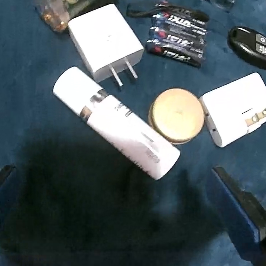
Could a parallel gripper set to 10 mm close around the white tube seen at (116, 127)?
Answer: No.
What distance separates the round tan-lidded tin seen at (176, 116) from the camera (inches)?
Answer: 6.1 in.
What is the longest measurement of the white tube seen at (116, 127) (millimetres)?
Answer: 93 mm.
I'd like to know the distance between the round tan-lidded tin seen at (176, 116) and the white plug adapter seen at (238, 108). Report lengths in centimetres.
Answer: 5.2 cm.
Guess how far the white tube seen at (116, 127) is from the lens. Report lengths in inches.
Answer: 5.5 in.
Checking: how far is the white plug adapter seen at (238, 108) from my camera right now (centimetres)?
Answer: 15.7 cm.
